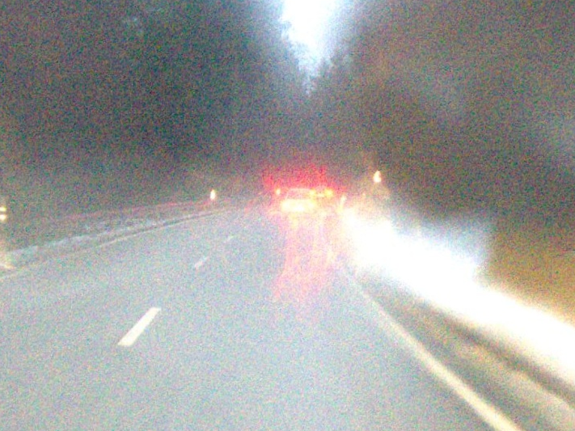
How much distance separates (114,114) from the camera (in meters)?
66.8

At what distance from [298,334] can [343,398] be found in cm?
432

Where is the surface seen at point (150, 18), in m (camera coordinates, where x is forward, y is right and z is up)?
(77.85, -8.22, 11.26)

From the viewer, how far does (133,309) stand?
17.1 metres

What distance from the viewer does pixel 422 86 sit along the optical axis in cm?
4429

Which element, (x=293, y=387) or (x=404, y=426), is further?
(x=293, y=387)

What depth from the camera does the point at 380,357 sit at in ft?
40.5

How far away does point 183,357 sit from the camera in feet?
39.1

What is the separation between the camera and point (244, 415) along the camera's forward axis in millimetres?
9164

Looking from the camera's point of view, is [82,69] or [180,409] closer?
[180,409]

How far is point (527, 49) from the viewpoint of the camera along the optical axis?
31801 mm

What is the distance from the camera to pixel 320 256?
26.1 metres

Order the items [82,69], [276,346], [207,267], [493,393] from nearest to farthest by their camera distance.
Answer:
[493,393] → [276,346] → [207,267] → [82,69]

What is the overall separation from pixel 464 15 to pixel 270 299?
90.5 feet

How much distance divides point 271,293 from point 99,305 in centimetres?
326

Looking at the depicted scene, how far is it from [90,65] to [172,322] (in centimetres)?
4413

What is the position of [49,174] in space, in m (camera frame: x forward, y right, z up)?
(51.89, -9.48, 1.56)

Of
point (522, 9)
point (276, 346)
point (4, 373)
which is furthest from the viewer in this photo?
point (522, 9)

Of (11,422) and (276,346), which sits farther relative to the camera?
(276,346)

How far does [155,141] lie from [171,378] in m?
68.3

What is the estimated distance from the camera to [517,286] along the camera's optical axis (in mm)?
15744

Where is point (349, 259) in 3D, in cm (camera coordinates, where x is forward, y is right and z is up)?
(2621, 125, -84)

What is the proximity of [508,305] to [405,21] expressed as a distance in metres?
48.8
